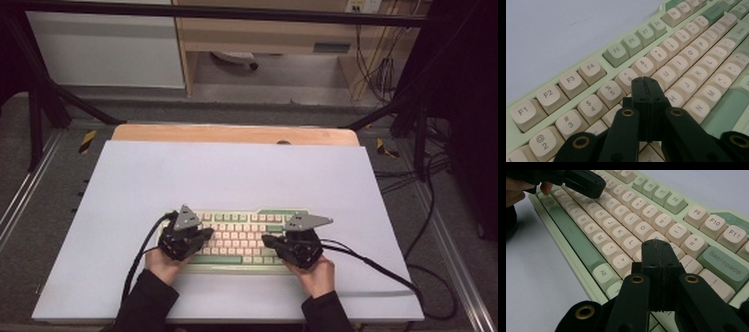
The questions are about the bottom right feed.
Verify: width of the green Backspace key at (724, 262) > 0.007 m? yes
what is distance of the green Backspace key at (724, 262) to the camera 0.12 m
